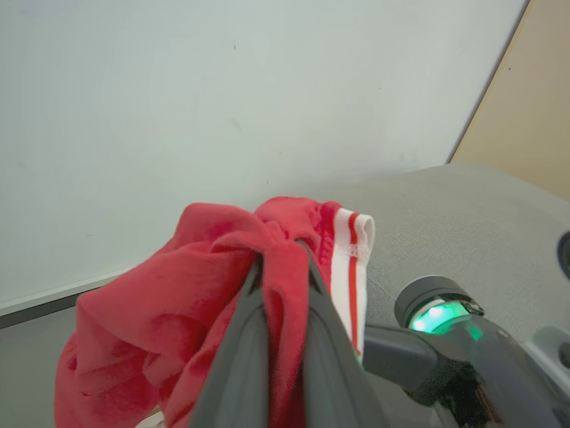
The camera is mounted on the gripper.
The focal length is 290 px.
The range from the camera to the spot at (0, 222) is 20 inches.
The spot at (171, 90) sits 23 inches from the camera.
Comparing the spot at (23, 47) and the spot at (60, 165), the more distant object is the spot at (60, 165).
